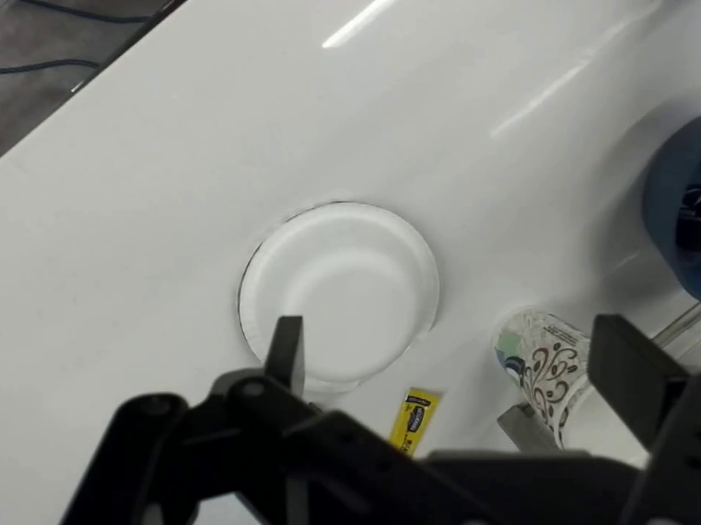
How far off is the yellow packet at (413, 418) from whoever took this picture? A rough figure will do. Answer: 466 mm
Less than 800 mm from the camera: is that where the white dish at (353, 292) is? Answer: yes
Please compare the spot at pixel (572, 289) and the spot at pixel (6, 436) and say which is nearer to the camera. Answer: the spot at pixel (6, 436)
For this image, determine the depth of the spot at pixel (453, 386). A rough figure will do. Answer: 473 mm
What is the depth value of the spot at pixel (54, 399)? A rough figure will do. Answer: 378 mm
Less than 200 mm from the camera: is that where the spot at pixel (461, 312) is? Answer: no
